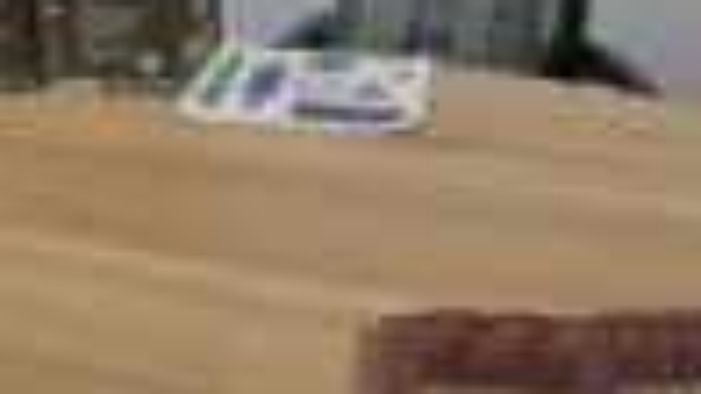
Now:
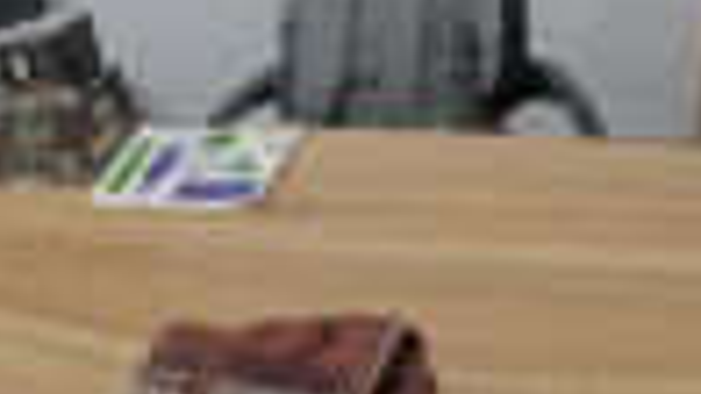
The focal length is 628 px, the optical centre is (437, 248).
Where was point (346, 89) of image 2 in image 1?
[411, 44]
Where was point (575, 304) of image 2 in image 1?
out of view
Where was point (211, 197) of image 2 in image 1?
[342, 119]
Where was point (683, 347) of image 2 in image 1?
out of view
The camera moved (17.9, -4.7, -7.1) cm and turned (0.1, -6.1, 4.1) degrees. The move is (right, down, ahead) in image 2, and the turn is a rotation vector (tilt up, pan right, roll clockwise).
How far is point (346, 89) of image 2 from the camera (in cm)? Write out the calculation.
Same point in image 1: (411, 44)
Lens distortion: too large to triangulate
Depth by eye ≈ 96.3 cm
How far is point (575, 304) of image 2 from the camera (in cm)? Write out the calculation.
Same point in image 1: out of view, so can't triangulate
Depth by eye ≈ 43.8 cm
